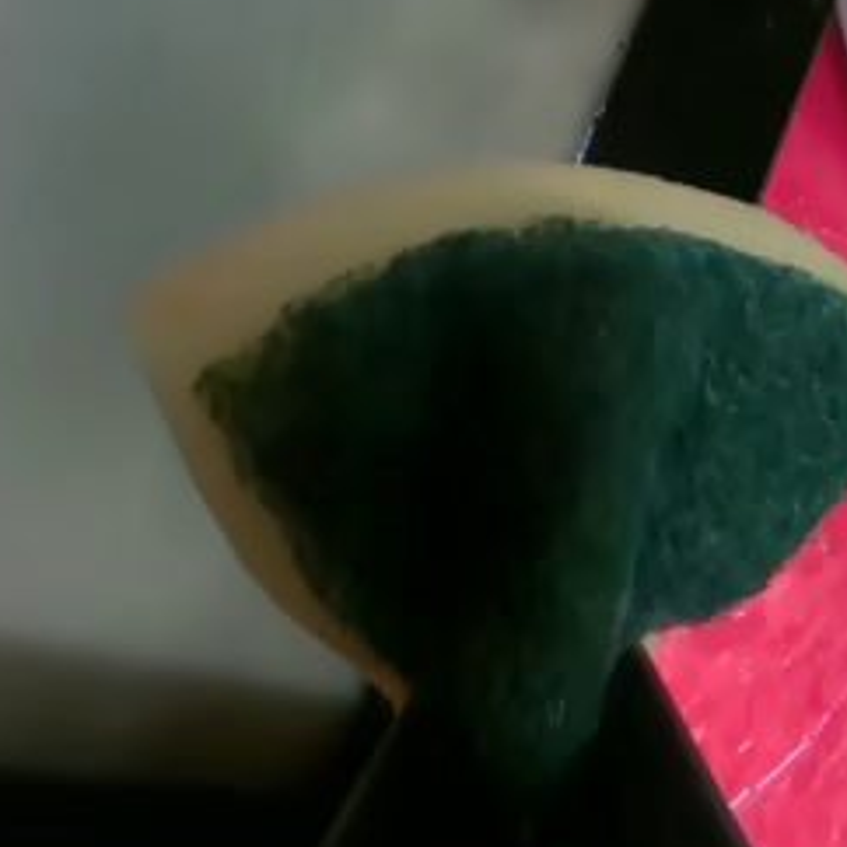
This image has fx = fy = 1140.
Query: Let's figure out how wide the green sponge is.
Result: Approx. 3.8 cm.
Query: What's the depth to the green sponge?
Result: Approx. 7.6 cm.
